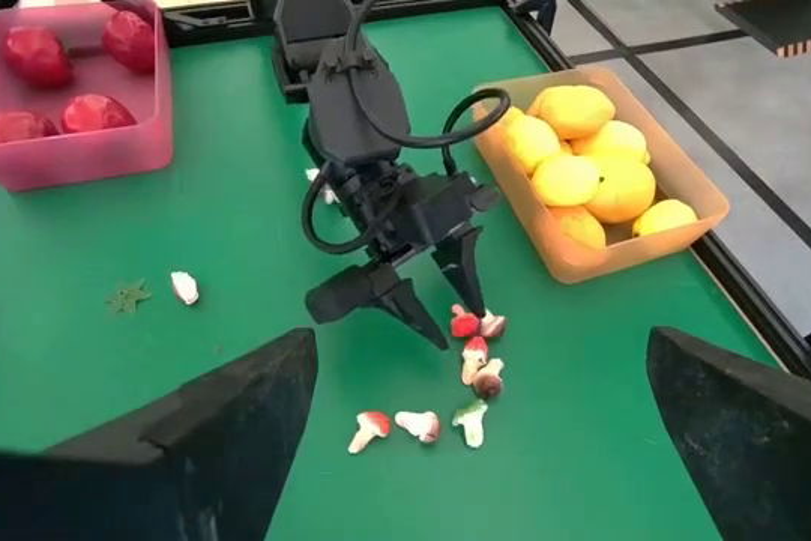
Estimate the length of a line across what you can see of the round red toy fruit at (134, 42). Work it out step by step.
Actual span ≈ 6.4 cm
Endpoints: (102, 42), (153, 42)
Span in the image = 153 − 102 = 51 px
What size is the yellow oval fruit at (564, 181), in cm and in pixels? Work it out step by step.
Actual span ≈ 6.2 cm
Endpoints: (532, 181), (598, 181)
Span in the image = 598 − 532 = 66 px
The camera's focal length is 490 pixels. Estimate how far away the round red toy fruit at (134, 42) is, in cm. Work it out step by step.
Depth = focal length × actual span / span in the image = 490 × 6.4 / 51 = 61.5 cm
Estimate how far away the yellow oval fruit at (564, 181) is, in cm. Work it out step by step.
Depth = focal length × actual span / span in the image = 490 × 6.2 / 66 = 46.0 cm
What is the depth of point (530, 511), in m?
0.375
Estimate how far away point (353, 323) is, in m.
0.457
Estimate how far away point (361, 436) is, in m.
0.388
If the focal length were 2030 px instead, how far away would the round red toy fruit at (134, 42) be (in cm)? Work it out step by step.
Depth = focal length × actual span / span in the image = 2030 × 6.4 / 51 = 254.7 cm
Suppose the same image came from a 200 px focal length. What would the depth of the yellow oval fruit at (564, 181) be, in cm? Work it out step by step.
Depth = focal length × actual span / span in the image = 200 × 6.2 / 66 = 18.8 cm
